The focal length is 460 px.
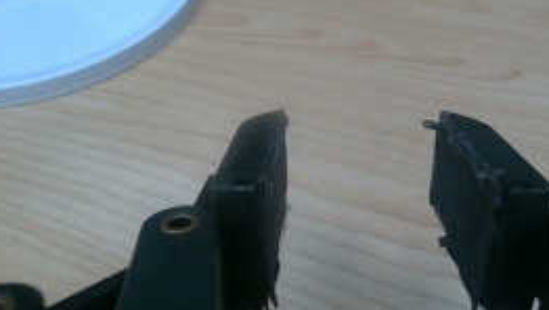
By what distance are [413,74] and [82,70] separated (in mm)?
181

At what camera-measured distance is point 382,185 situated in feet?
0.665

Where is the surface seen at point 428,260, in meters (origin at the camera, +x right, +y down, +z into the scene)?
(0.062, 0.042, 0.179)

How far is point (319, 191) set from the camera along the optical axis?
8.01 inches

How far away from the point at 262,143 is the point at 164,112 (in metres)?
0.165

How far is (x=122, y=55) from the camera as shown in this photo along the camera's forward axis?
26.1cm

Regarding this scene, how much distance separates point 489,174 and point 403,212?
122 mm

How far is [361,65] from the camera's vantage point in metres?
0.255

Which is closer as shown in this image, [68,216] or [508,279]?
[508,279]

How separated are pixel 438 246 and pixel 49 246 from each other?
0.525ft

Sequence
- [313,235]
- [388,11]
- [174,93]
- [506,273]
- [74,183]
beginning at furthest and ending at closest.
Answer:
[388,11], [174,93], [74,183], [313,235], [506,273]

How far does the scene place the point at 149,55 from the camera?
10.74 inches

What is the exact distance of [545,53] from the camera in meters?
0.251

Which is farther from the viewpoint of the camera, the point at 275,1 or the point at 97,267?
the point at 275,1

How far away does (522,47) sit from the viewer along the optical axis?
0.255m

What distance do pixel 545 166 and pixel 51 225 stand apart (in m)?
0.222

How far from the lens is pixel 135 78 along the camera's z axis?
0.261m

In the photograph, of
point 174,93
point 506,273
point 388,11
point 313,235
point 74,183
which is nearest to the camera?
point 506,273

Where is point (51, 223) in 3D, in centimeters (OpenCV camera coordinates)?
(-9.4, 2.9, 20.5)

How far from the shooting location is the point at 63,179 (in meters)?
0.220

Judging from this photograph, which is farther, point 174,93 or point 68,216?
point 174,93

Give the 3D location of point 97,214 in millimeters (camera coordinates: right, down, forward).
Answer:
(-76, 26, 206)
